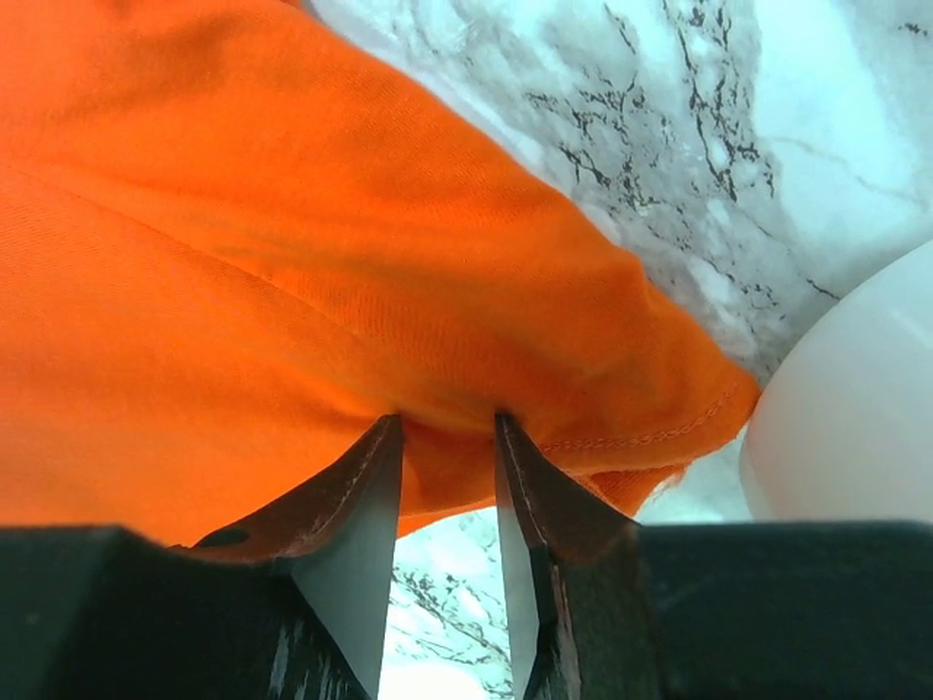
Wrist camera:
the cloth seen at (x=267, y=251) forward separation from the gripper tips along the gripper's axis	31mm
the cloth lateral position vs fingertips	Left 45mm
